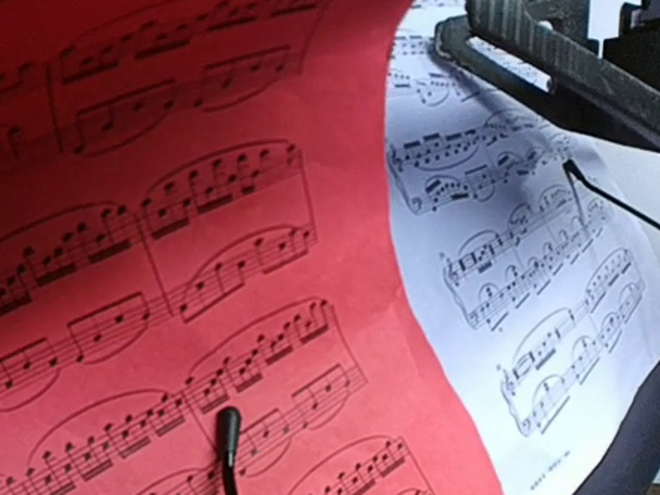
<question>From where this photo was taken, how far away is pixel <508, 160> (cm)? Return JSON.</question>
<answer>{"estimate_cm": 21.6}</answer>
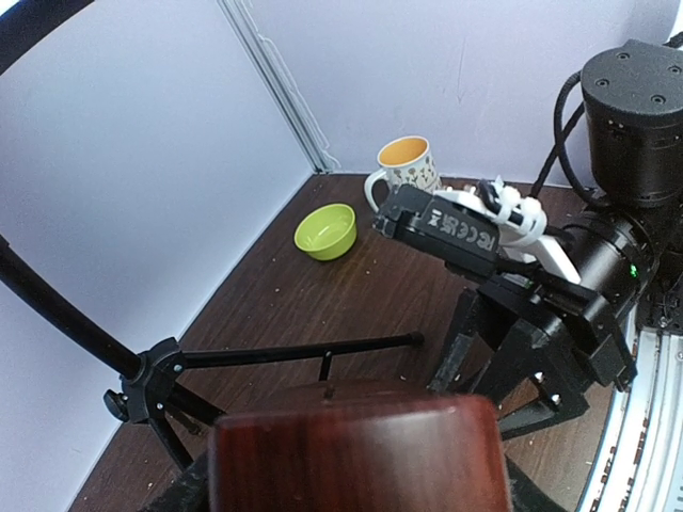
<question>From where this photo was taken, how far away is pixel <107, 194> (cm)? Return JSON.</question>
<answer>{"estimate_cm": 53.0}</answer>
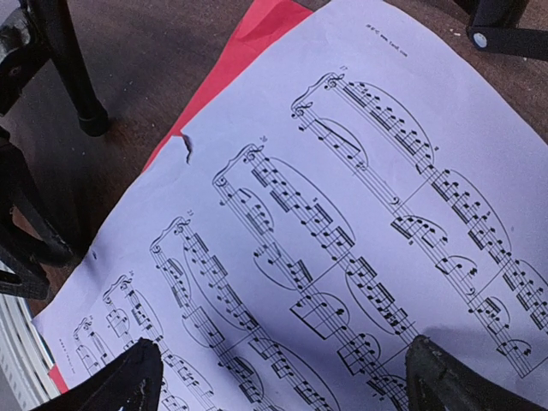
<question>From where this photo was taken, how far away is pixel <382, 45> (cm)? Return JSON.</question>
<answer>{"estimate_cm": 11.3}</answer>
